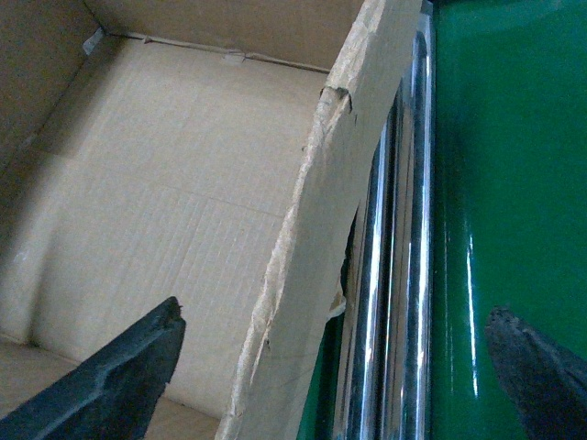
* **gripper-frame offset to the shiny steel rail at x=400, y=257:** right by 7 cm, then down by 9 cm, then forward by 16 cm
